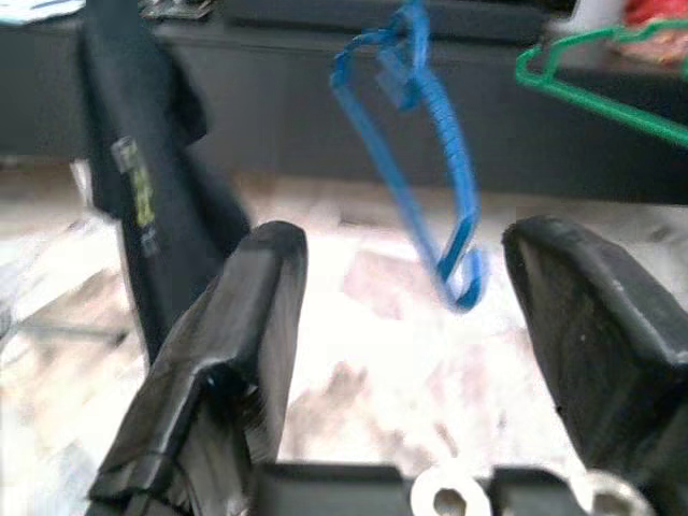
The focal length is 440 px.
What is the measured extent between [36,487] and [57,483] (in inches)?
1.35

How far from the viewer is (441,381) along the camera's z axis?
968 millimetres

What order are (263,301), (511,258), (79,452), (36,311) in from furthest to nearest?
(36,311) > (79,452) > (511,258) > (263,301)

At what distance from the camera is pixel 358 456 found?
834mm

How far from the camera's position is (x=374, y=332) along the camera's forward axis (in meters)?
1.057

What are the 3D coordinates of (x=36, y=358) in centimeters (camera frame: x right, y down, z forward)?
(-68.0, 22.5, 95.2)

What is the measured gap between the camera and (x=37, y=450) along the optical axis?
0.814 m

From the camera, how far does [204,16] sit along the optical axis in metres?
1.060

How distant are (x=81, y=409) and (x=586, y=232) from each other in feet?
3.383

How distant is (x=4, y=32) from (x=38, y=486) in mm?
941

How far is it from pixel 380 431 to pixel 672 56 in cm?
109.6

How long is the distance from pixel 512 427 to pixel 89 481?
2.692 ft

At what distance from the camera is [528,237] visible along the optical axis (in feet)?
0.281

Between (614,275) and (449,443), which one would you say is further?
(449,443)

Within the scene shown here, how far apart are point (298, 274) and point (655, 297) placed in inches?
2.23

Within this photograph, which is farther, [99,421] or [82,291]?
[82,291]

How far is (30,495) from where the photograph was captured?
2.512 ft

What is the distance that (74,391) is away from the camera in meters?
0.898

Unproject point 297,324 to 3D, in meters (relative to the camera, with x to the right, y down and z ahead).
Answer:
(-0.009, 0.013, 0.081)

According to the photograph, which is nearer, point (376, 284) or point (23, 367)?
point (23, 367)

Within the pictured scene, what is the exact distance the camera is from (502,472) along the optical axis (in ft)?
0.174

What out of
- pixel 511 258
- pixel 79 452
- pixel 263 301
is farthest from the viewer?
pixel 79 452

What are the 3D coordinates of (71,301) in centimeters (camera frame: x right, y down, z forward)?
(-68.5, 11.4, 108.2)
